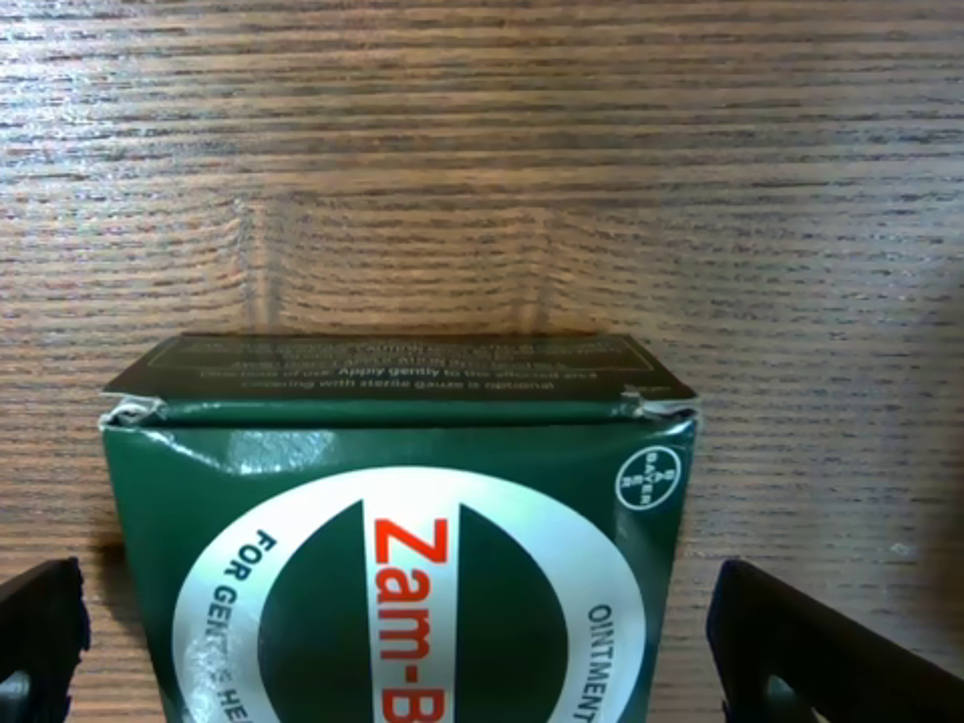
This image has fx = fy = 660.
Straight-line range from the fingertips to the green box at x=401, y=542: 0.03 m.
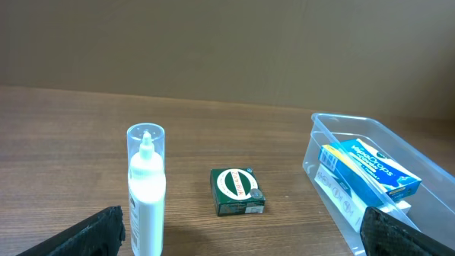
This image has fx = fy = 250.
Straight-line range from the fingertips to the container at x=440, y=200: 0.34 m.
